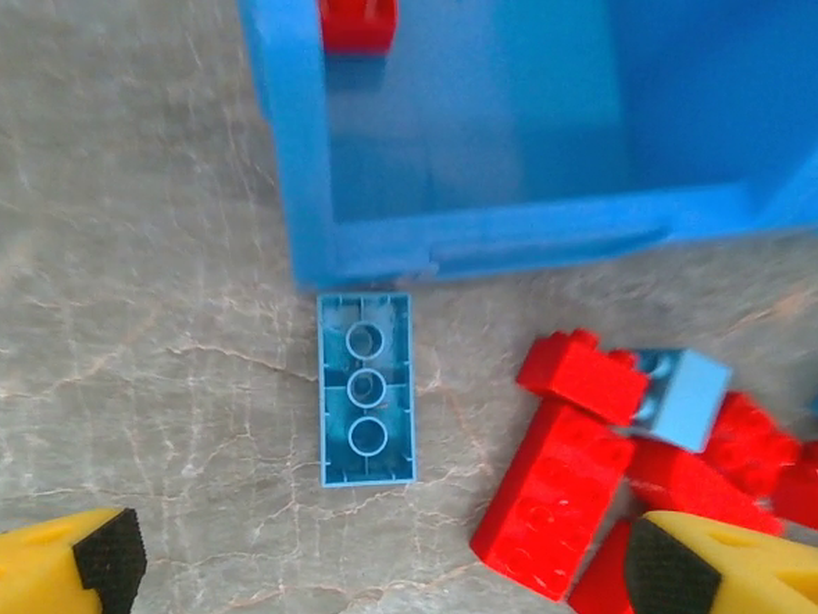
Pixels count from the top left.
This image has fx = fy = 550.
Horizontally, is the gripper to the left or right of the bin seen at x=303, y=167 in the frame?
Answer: right
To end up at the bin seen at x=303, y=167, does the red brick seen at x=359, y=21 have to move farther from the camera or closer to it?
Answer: closer
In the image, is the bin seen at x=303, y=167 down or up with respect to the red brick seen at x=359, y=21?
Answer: down
